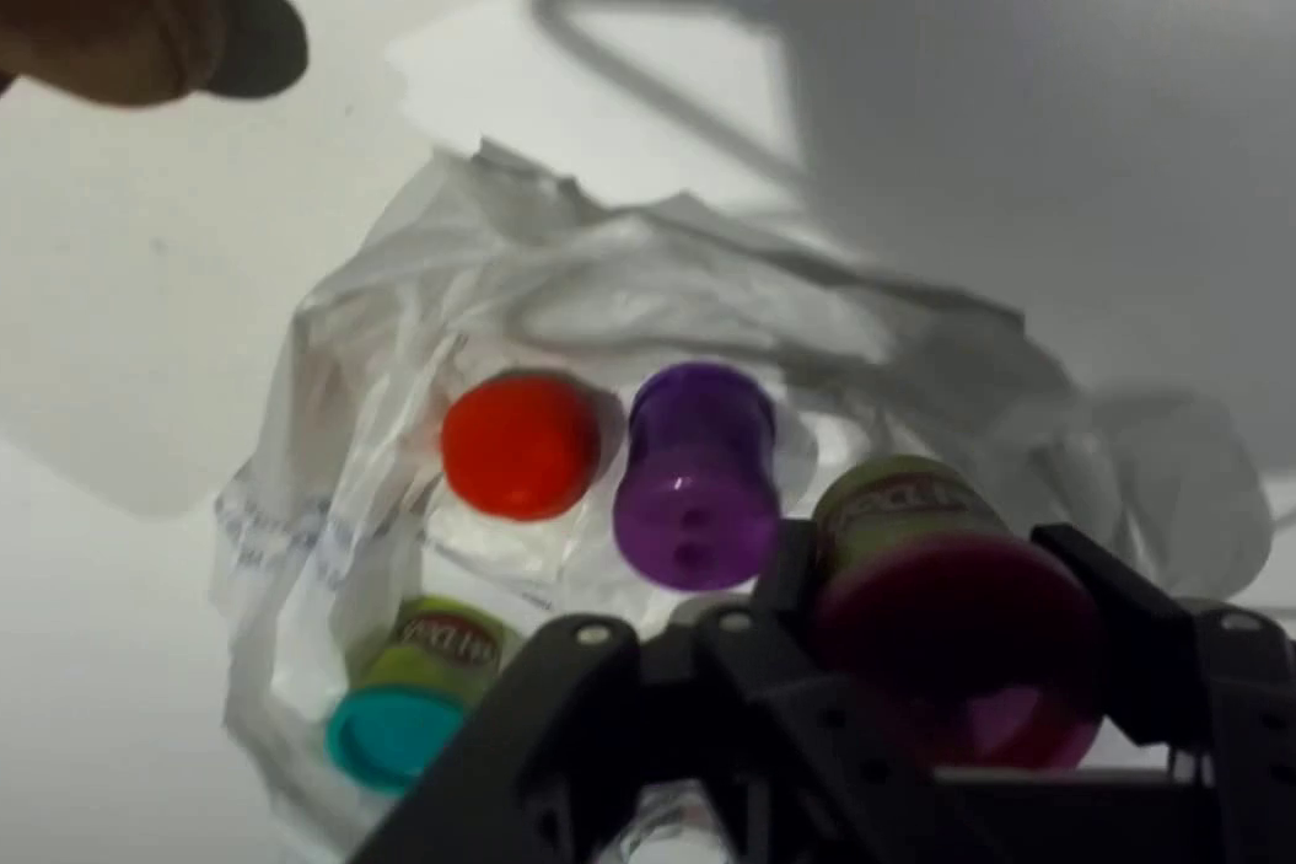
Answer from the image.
Would the red cap at pixel (520, 428) go between two walls 2.8 centimeters apart?
Answer: No
Would the purple cup go between two walls 2 centimeters apart?
Answer: No
I'd like the real length of the purple cup, please. I need it in centimetres.
Answer: 6.6 centimeters
How far does the purple cup lie from the point of view of this shot in centimetres?
Answer: 23.3 centimeters
Guess how far the bag is from the lens. I need it in centimetres.
Answer: 24.4 centimeters
how far away is the bag at pixel (504, 278) from the red cap at pixel (520, 428)
I need it in centimetres.
Answer: 4.1 centimeters
